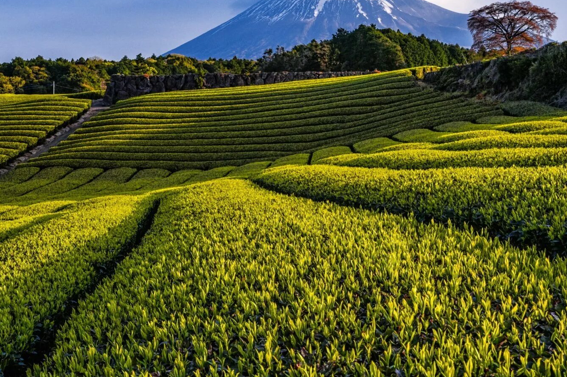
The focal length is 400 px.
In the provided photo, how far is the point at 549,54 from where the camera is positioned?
87.0 feet

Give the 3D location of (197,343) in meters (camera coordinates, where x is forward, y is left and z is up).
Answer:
(3.46, 0.74, -1.33)

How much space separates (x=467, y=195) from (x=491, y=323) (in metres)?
4.34

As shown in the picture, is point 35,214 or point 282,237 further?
point 35,214

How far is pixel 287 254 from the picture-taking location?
5621 mm

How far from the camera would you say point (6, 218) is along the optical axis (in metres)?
13.4

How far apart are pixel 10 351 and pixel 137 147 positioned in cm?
3042

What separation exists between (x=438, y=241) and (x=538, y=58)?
2727 centimetres

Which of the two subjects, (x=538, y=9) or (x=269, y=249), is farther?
(x=538, y=9)

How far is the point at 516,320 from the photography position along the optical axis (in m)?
3.65

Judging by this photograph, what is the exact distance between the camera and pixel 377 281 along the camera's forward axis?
4.58 metres

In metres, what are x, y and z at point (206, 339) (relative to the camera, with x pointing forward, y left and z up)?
(3.64, 0.71, -1.36)

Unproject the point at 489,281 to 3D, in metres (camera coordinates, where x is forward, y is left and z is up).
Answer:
(4.37, -2.06, -0.93)

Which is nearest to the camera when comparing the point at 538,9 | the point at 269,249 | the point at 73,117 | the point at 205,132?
the point at 269,249

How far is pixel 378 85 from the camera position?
41312 millimetres

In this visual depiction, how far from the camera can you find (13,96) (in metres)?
52.2

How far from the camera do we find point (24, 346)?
4.08 m

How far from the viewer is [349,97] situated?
39201mm

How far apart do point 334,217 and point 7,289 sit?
5.31 meters

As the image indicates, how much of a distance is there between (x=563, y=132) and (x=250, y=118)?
26.4 meters

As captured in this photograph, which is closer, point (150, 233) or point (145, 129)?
point (150, 233)

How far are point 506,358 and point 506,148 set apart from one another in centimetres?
1139

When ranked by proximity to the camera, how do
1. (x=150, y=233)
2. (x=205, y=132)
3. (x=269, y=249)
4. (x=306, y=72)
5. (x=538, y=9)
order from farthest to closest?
1. (x=306, y=72)
2. (x=538, y=9)
3. (x=205, y=132)
4. (x=150, y=233)
5. (x=269, y=249)
